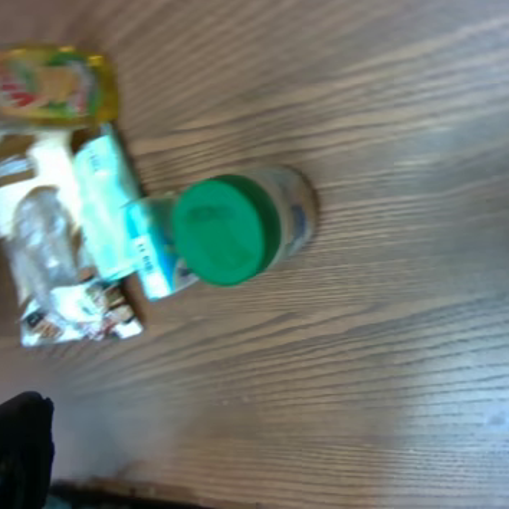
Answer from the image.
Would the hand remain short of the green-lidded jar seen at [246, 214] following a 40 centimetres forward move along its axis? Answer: no
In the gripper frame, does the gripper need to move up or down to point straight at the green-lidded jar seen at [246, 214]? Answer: It's down in the gripper's frame.
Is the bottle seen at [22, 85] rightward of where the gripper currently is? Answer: no
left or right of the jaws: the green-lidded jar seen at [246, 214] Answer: The answer is left.
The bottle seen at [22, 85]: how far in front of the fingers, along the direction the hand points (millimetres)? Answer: The bottle seen at [22, 85] is 252 millimetres ahead.
